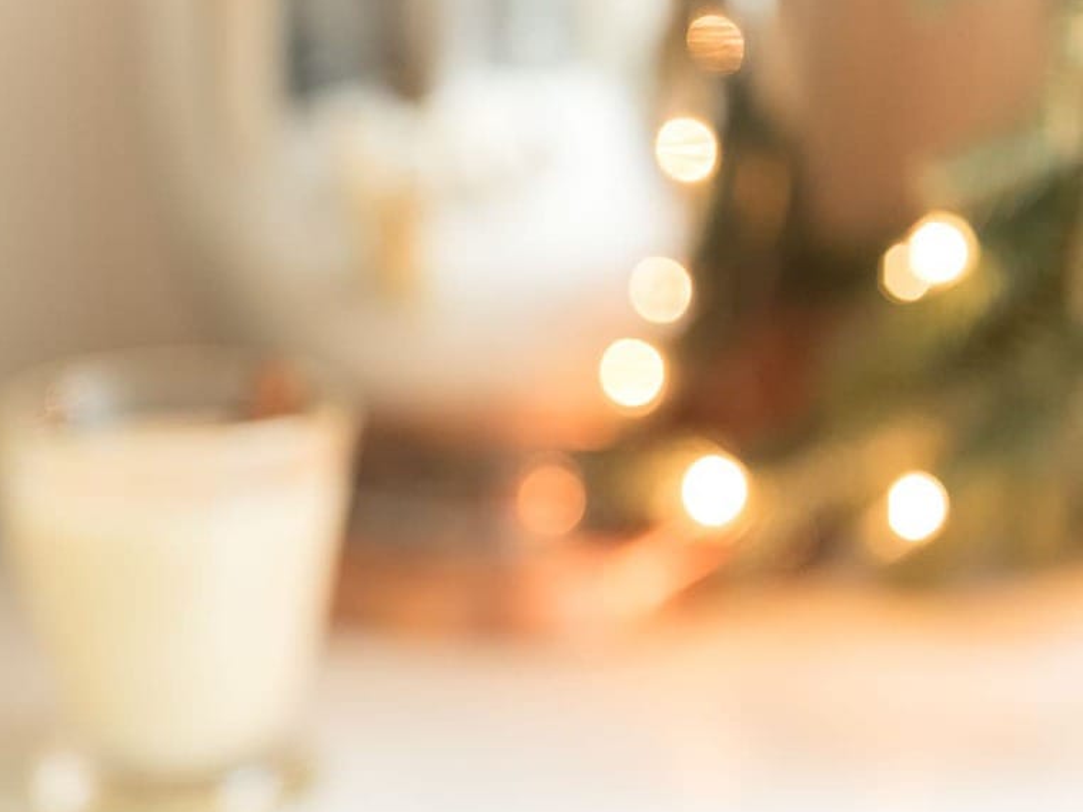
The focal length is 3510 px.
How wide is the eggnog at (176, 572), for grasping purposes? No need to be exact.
about 0.07 meters
